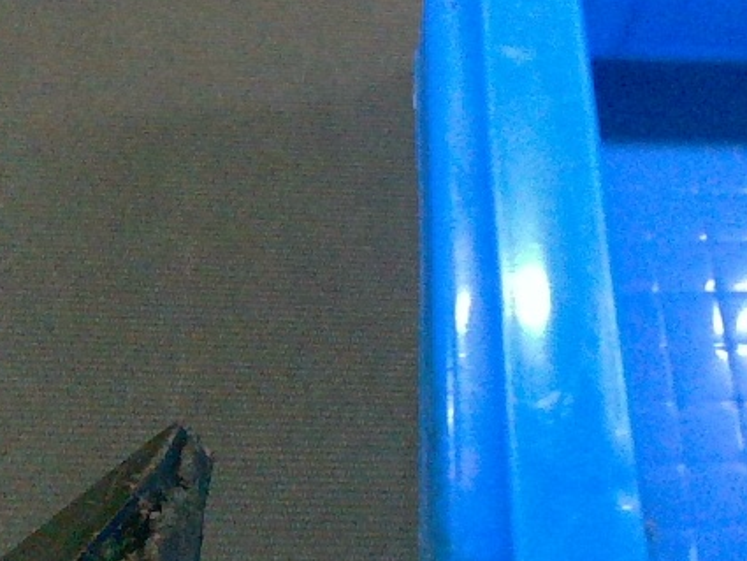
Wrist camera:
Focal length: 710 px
**camera to the blue box at (700, 99) distance pls
Use a full sentence.**
Looking through the camera, the blue box at (700, 99) is about 29.9 cm away.

**Relative to the hand, does the blue box at (700, 99) fall on the left or right? Use a full sentence.**
In the photo, the blue box at (700, 99) is found to the right of the gripper.

